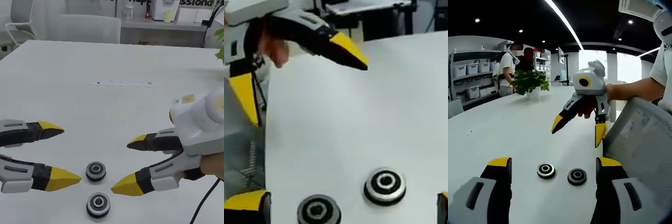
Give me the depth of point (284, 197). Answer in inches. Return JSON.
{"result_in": 8.8}

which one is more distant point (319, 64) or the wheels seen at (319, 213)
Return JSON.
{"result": "point (319, 64)"}

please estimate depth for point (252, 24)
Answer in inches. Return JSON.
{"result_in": 8.3}

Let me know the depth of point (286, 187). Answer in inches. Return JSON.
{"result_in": 9.3}

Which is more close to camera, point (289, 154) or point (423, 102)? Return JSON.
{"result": "point (289, 154)"}

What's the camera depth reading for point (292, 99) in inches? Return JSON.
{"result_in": 15.7}

